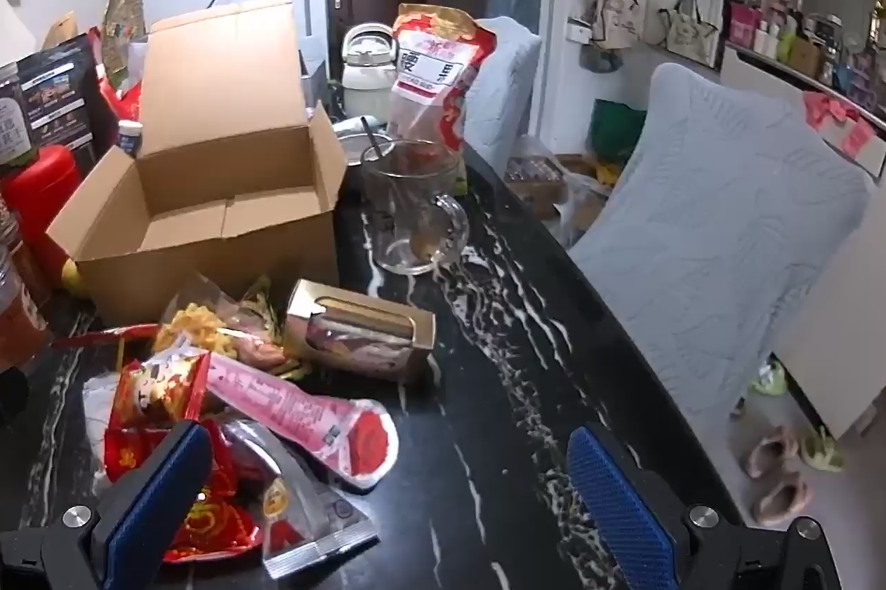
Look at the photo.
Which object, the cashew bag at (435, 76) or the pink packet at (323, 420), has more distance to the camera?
the cashew bag
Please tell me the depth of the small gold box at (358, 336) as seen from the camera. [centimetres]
29.4cm
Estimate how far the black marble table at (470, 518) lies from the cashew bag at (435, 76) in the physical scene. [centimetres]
45.5cm
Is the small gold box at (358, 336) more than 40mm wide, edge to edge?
yes
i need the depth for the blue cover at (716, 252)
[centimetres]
50.5cm
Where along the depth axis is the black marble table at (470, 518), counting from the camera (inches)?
9.2in
